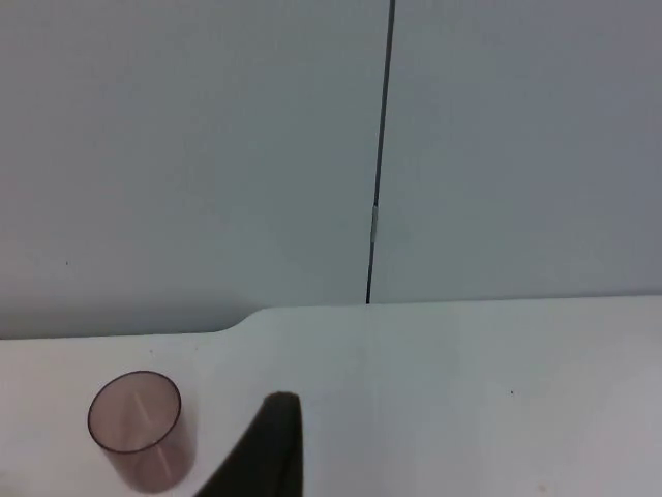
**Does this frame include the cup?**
yes

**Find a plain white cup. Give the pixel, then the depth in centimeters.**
I don't see a plain white cup.

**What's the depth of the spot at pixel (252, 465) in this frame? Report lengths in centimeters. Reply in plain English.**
Close to 8.7 cm.

